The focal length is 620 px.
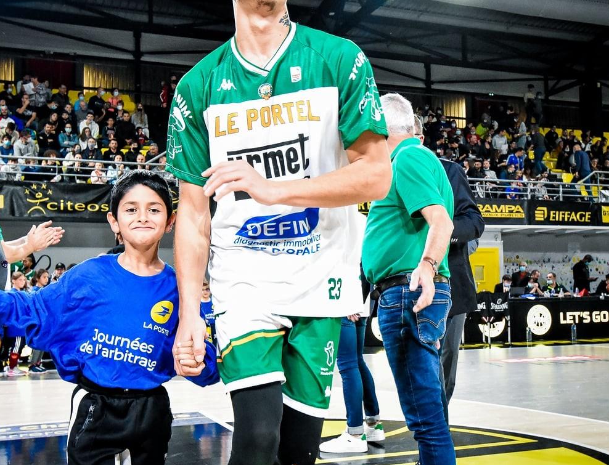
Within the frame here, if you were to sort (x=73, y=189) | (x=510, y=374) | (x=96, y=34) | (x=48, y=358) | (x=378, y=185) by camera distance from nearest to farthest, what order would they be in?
(x=378, y=185) < (x=510, y=374) < (x=48, y=358) < (x=73, y=189) < (x=96, y=34)

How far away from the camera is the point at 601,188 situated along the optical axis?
63.9 ft

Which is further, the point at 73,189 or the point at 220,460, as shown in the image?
the point at 73,189

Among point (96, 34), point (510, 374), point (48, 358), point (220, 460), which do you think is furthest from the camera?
point (96, 34)

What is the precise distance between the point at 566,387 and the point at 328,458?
4.03 meters

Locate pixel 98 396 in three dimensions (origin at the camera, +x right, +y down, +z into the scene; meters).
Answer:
(-0.69, 0.55, 2.02)

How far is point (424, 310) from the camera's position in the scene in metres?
2.50

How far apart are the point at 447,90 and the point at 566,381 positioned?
18.6 metres

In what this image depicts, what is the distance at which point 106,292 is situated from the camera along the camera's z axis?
210cm

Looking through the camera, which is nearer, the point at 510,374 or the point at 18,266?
the point at 510,374

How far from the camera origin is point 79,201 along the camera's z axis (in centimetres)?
1256

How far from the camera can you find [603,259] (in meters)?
20.8

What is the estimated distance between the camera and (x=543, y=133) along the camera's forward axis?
79.7ft

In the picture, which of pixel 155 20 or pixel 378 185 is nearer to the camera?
pixel 378 185

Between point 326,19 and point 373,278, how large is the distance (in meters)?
16.6

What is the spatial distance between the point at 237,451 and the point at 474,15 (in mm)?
20591

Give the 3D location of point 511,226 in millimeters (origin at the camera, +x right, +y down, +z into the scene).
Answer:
(5522, -142, 17066)

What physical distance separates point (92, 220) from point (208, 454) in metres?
9.66

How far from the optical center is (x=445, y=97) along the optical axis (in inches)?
957

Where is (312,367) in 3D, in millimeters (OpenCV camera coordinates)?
(22, 421, 1913)

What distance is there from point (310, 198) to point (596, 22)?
21.0 m

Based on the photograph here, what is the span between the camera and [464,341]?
42.9ft

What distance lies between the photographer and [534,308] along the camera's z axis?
1371 centimetres
